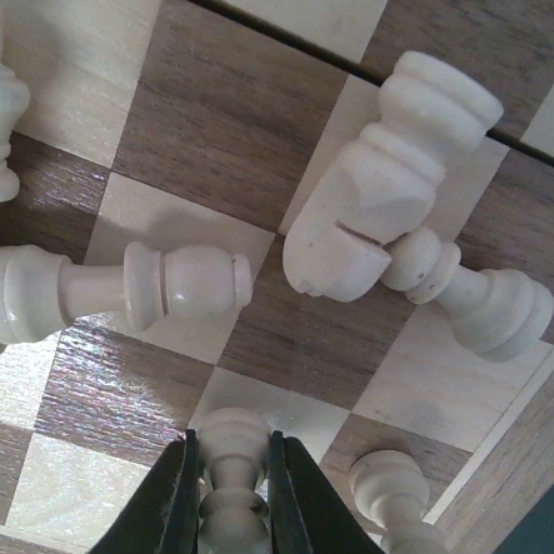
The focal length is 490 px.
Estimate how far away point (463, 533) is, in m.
0.12
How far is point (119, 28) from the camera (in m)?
0.07
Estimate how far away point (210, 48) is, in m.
0.07
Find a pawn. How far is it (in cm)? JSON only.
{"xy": [500, 310], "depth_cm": 7.9}
